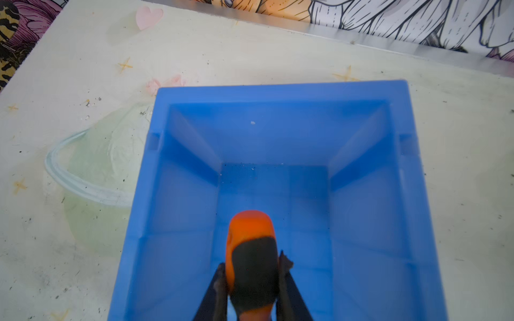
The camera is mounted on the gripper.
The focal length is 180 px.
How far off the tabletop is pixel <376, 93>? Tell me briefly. Its height is 4.4 in.
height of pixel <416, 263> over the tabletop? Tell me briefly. Its height is 4.4 in.
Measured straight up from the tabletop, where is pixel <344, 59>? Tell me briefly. Its height is 0.0 in.
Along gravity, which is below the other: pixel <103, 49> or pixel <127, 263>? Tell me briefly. Pixel <103, 49> is lower.
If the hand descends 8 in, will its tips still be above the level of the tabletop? no
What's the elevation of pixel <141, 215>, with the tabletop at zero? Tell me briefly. Its height is 4.4 in.
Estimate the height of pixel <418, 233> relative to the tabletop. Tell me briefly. Its height is 4.4 in.
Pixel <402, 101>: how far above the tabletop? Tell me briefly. Its height is 4.4 in.
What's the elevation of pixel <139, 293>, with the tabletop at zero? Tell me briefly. It's 4.2 in up.
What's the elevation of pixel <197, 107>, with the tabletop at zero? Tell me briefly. Its height is 4.2 in.
